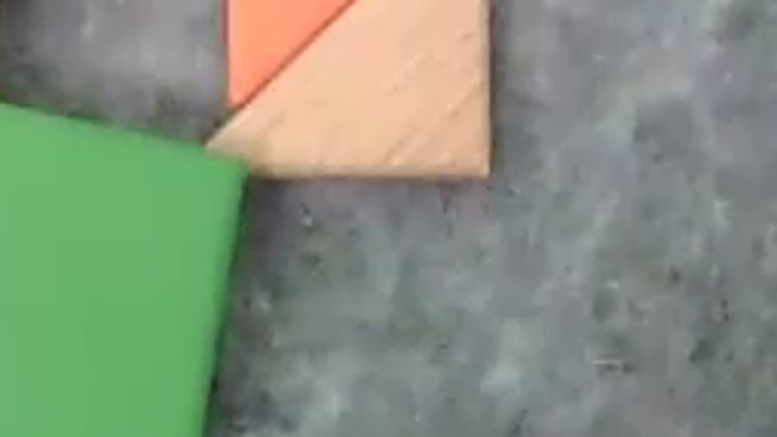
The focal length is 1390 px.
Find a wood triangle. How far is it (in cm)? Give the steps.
Position in the image: (390, 96)
Edge pixels: (347, 9), (491, 159)
Apparent span = sqrt((491 - 347)^2 + (159 - 9)^2) = 208 px
Physical span: about 2.4 cm
Distance = focal length * physical span / apparent span = 1390 * 2.4 / 208 = 16.0 cm
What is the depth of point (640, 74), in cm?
16.6
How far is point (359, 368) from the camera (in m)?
0.163
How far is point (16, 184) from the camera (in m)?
0.143
